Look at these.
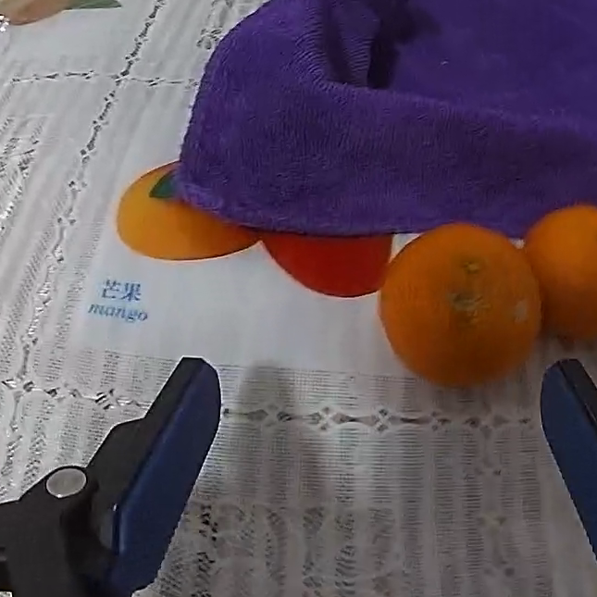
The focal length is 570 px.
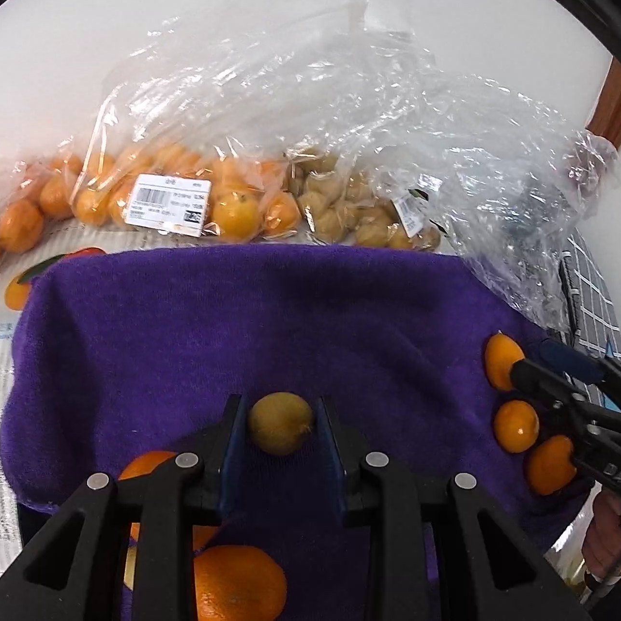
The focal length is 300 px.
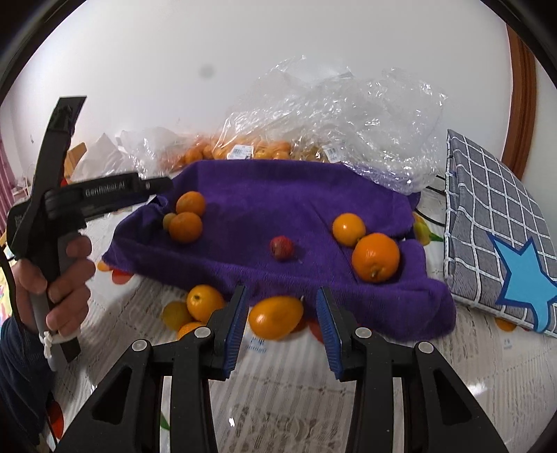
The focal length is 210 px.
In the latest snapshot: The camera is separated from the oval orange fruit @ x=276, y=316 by 14 cm.
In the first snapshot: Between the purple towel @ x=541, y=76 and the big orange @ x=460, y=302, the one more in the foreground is the big orange.
